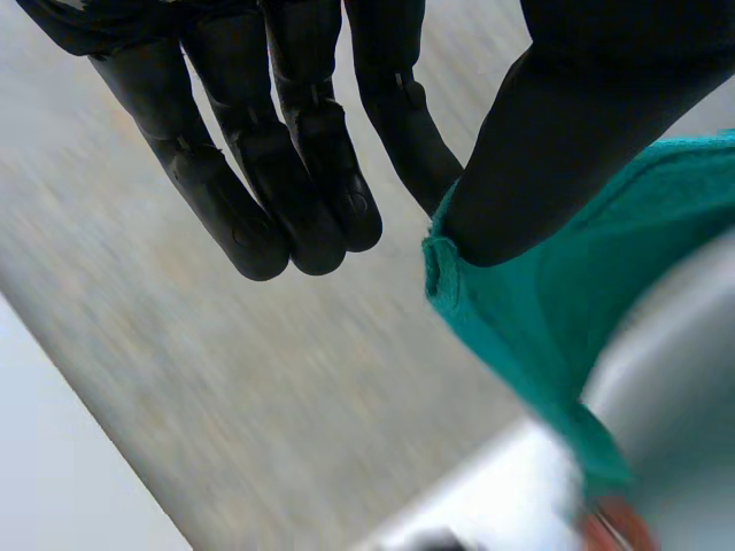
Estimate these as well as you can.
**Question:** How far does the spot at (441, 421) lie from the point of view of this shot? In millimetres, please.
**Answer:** 552 mm

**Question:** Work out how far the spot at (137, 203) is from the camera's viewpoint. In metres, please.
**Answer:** 0.520 m

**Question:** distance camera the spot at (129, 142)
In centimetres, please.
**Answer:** 51.6 cm

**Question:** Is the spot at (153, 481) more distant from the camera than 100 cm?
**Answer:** no

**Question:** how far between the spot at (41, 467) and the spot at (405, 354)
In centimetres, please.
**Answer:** 43.3 cm

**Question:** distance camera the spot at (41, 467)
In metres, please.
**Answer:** 0.504 m

